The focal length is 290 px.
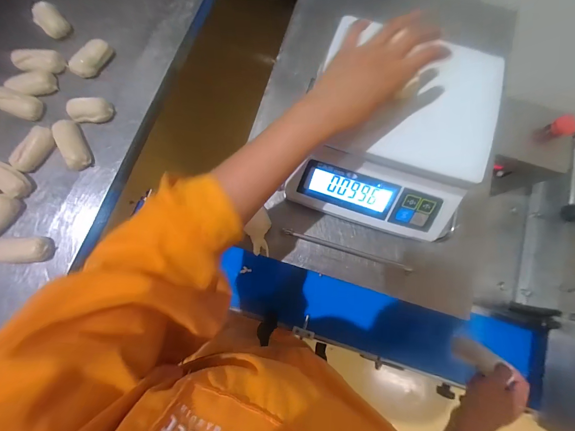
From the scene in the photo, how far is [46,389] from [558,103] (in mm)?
1268

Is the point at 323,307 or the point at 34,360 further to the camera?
the point at 323,307

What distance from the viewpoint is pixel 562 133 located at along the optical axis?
22.16 inches

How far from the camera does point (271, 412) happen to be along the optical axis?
19.9cm

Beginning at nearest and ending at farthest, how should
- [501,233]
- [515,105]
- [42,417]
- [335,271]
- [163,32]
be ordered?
[42,417]
[335,271]
[163,32]
[515,105]
[501,233]

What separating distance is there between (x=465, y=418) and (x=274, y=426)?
1.263 feet

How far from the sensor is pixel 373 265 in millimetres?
473

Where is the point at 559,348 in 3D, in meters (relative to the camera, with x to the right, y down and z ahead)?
(0.490, 0.239, 0.550)

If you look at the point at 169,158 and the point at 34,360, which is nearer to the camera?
the point at 34,360

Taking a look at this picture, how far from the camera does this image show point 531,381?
2.105 ft

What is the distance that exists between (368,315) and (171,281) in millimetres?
529

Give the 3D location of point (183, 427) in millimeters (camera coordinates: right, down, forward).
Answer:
(-62, 126, 174)

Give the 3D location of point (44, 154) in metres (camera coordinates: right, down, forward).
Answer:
(-0.461, -0.116, 0.527)

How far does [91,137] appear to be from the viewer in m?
0.535

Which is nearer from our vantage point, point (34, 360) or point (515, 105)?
point (34, 360)

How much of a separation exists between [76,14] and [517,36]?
3.944 feet

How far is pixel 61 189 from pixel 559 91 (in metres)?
1.318

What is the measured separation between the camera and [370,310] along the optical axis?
66.8 centimetres

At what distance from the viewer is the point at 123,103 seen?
1.823 feet

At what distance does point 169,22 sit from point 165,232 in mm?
577

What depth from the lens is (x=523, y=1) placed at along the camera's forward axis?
0.859 meters

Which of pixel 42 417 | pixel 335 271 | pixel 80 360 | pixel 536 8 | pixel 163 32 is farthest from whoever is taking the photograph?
pixel 536 8

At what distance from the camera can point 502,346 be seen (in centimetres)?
68.0
